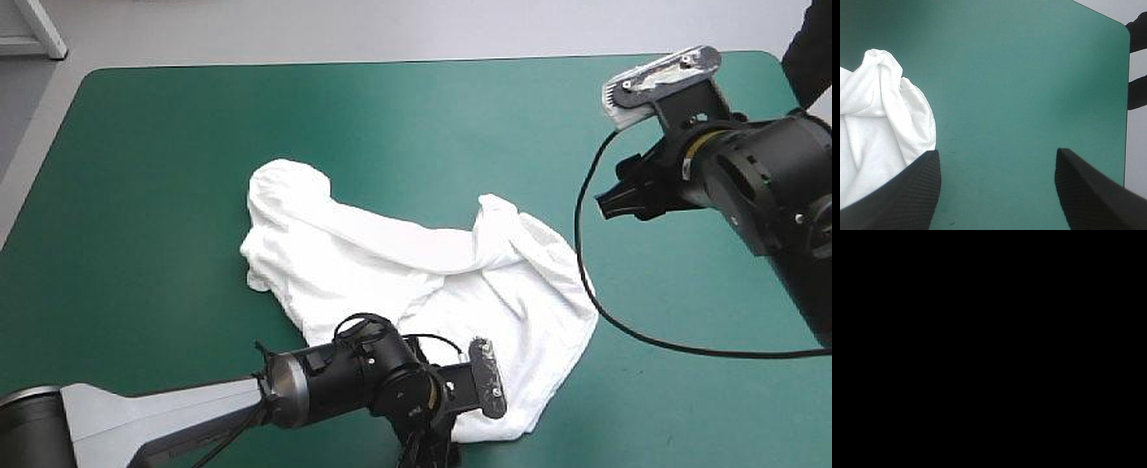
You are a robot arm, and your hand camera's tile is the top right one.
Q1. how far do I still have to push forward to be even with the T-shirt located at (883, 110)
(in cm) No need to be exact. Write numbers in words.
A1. twenty-four centimetres

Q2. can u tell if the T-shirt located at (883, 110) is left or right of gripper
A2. left

